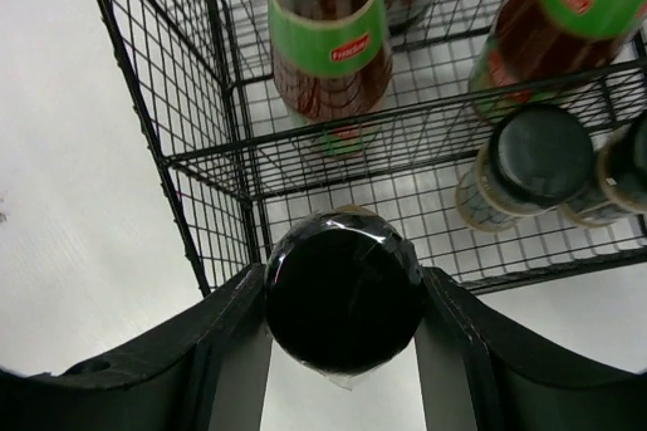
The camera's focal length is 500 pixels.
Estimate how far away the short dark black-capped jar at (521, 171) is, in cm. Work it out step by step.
True span ≈ 3.8 cm
Endpoints: (495, 127), (545, 210)
Span in pixels = sqrt((545 - 495)^2 + (210 - 127)^2) = 97 px
Distance from the camera = focal length * true span / span in pixels = 500 * 3.8 / 97 = 19.6 cm
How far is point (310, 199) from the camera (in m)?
0.329
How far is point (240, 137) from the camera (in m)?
0.329
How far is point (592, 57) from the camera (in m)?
0.185
